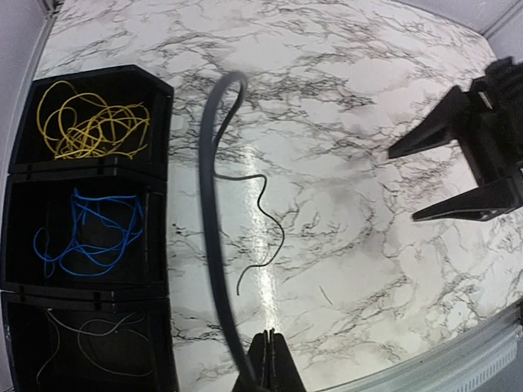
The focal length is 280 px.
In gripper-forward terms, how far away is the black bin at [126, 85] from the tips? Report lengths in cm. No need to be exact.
Approximately 24 centimeters.
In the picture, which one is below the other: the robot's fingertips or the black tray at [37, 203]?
The robot's fingertips.
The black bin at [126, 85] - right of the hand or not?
No.
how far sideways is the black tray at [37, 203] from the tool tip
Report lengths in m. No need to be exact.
Left by 0.27 meters.
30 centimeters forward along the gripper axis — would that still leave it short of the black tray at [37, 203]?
No.
